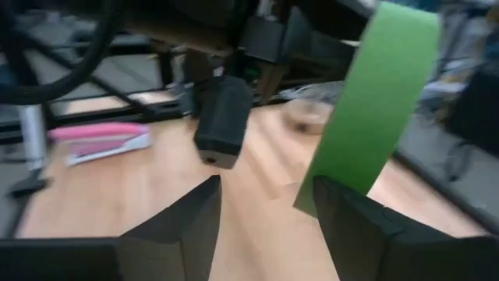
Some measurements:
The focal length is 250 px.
the bright green tape roll located at 388,73 horizontal side vs hand = right
the bright green tape roll located at 388,73 above/below tool axis (wrist cam) (m) = 0.047 up
